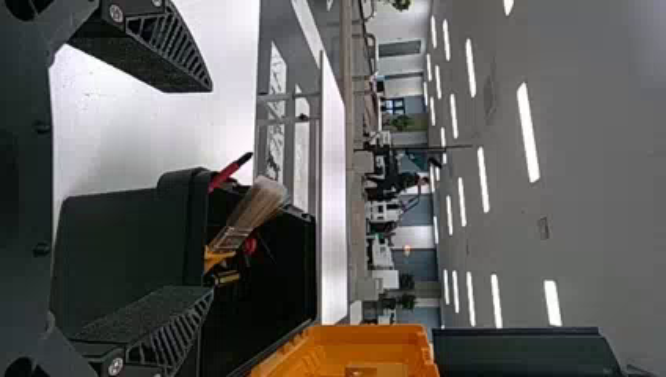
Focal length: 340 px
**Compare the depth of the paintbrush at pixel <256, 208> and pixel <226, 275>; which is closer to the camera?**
The paintbrush at pixel <256, 208>

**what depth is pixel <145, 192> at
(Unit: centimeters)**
Approx. 27.9 centimeters

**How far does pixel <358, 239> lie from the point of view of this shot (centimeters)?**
Approx. 725.0 centimeters

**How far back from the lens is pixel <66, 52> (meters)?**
Approx. 0.314 meters

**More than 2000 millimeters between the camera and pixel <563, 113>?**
Yes

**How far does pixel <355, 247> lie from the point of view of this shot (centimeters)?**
Approx. 701.9 centimeters

